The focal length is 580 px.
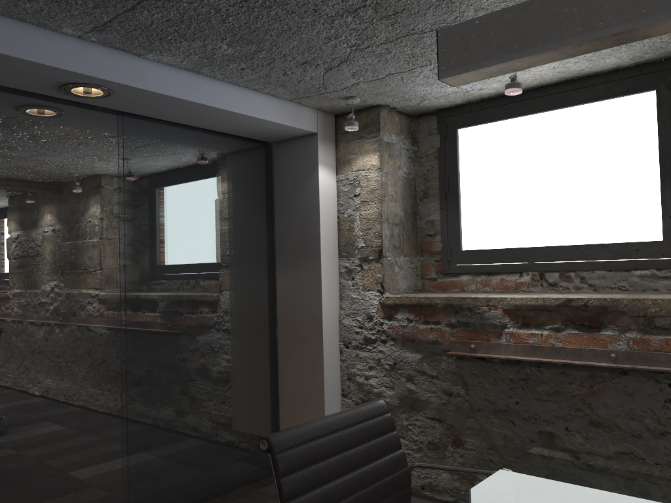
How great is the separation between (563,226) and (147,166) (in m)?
2.14

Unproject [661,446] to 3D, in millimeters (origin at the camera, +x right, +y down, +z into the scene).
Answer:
(1313, 785, 2341)

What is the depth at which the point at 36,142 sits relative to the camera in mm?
2535

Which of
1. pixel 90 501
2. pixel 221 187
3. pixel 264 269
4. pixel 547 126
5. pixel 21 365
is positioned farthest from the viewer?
pixel 264 269

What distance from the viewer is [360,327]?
10.9 feet

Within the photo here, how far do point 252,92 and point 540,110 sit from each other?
1502 mm

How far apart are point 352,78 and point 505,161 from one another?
3.25 ft

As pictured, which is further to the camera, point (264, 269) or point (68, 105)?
point (264, 269)

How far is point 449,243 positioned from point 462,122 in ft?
2.30

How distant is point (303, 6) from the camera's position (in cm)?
206

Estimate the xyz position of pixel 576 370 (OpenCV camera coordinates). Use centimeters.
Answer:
(106, 52, 255)

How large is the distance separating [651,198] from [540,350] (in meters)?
0.90

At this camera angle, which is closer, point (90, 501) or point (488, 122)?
point (90, 501)

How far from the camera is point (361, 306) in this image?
333 cm

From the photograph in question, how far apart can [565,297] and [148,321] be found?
6.50ft

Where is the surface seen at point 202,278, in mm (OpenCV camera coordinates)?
(-723, 147, 3149)

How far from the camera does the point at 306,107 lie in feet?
10.8

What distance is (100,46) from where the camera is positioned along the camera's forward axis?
2346mm

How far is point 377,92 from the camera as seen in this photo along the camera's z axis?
3.06m

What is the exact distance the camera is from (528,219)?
3.12 meters

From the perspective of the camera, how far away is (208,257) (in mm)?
3189

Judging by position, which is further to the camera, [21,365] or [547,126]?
[547,126]

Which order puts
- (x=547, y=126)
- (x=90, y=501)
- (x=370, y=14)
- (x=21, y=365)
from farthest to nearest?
(x=547, y=126) > (x=90, y=501) > (x=21, y=365) > (x=370, y=14)
